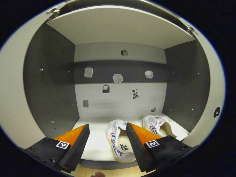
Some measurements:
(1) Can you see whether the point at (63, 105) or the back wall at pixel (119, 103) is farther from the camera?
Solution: the back wall at pixel (119, 103)
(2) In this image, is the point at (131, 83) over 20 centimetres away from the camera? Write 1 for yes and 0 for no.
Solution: 1
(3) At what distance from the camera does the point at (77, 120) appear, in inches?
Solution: about 12.7 inches
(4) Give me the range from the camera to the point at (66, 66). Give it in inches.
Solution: about 9.1 inches
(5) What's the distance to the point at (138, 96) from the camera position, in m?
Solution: about 0.381 metres
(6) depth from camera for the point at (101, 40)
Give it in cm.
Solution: about 28.8 centimetres
